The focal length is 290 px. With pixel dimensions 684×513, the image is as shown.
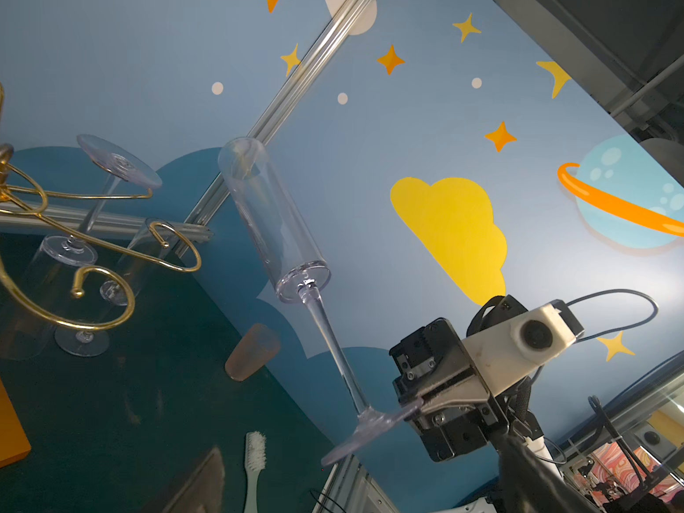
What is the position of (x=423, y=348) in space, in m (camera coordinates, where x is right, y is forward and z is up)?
(0.074, 0.258, -0.078)

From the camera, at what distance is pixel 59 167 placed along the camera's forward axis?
54.8 centimetres

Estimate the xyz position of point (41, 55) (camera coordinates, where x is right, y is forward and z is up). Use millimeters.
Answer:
(-382, 428, 240)

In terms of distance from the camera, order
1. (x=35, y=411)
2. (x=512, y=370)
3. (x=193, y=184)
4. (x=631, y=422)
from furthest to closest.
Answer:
(x=193, y=184)
(x=631, y=422)
(x=35, y=411)
(x=512, y=370)

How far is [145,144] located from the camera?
61.3 cm

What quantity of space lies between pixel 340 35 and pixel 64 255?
2.166ft

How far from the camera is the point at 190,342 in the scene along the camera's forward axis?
0.636m

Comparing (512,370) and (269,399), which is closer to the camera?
(512,370)

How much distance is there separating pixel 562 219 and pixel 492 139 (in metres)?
0.216

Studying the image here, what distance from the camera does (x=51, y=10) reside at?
40.5 cm

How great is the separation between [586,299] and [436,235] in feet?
1.099

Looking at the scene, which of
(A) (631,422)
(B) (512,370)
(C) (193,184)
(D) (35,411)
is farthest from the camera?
(C) (193,184)

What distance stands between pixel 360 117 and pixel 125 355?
2.114 feet

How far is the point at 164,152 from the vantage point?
653 mm

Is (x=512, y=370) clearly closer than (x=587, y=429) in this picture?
Yes

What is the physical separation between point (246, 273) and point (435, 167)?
54.0cm

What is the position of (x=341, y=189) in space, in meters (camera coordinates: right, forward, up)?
(0.001, 0.732, 0.148)

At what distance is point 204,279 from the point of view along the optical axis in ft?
2.777

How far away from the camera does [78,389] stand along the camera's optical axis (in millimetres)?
434

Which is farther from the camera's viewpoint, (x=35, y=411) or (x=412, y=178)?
(x=412, y=178)

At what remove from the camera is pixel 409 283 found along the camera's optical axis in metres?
0.698

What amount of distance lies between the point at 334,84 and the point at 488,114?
1.163ft

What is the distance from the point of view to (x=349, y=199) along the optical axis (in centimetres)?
72.7
